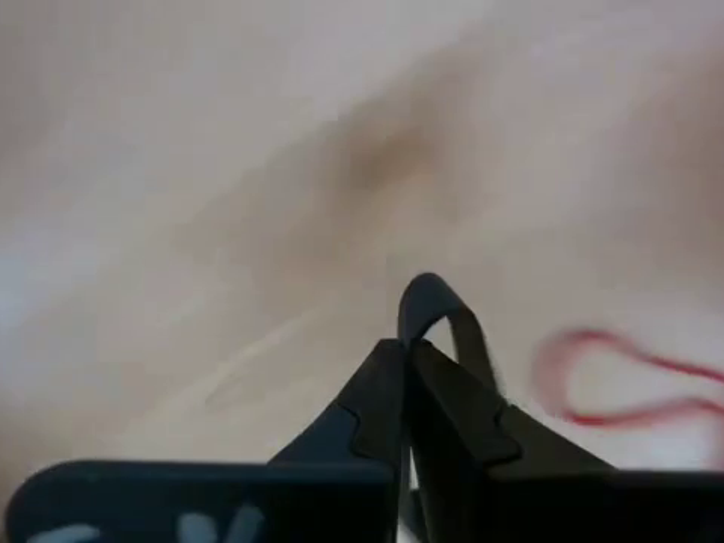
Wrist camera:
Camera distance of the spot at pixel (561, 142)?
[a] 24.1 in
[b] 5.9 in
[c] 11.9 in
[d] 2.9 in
b
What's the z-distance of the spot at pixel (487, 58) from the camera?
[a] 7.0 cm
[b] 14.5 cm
b
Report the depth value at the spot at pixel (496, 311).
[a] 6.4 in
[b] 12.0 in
a
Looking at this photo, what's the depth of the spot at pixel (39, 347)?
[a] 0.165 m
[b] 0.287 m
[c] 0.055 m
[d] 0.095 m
a
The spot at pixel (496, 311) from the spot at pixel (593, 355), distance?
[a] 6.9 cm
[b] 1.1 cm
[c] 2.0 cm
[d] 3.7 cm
d
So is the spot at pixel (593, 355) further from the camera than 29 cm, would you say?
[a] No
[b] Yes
a
